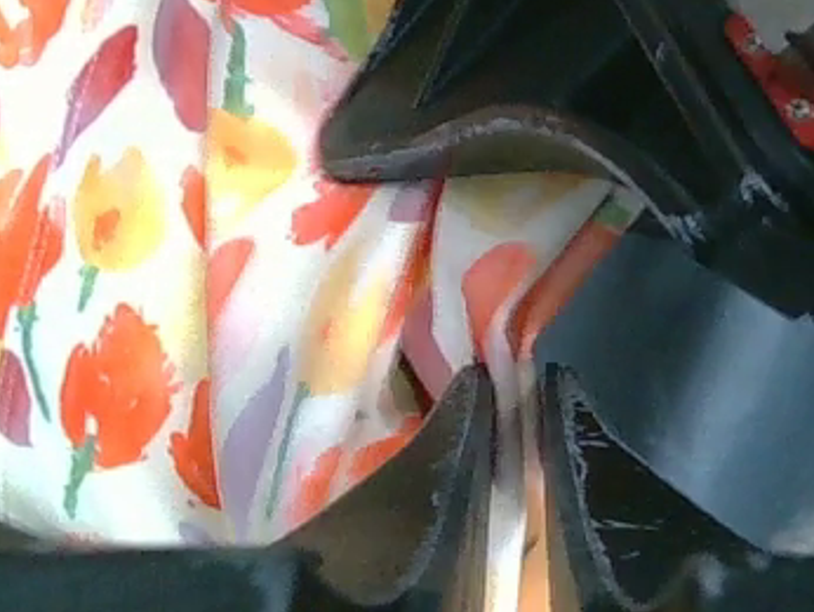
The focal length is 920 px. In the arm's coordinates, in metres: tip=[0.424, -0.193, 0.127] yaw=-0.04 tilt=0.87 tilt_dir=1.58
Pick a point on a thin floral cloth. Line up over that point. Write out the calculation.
Thin floral cloth: pixel (48, 168)
Where the gripper would land: (524, 376)
Gap right in the image ≈ -0.121 m
Gap up in the image ≈ 0.042 m
Image right, in the arm's axes = (cos(yaw), sin(yaw)) = (cos(-0.04), sin(-0.04)) = (0.999, -0.040)
Image up, in the arm's axes = (-sin(yaw), cos(yaw)) = (0.040, 0.999)
Move = gap right × image right + gap up × image up = -0.121 × (0.999, -0.040) + 0.042 × (0.040, 0.999) = (-0.119, 0.047) m
Goal = tip + move = (0.424, -0.193) + (-0.119, 0.047) = (0.305, -0.146) m
Length of the move = √((-0.119)² + 0.047²) = 0.128 m
Lined up before the move (within 0.02 m)? 0.128 ≥ 0.02, so no
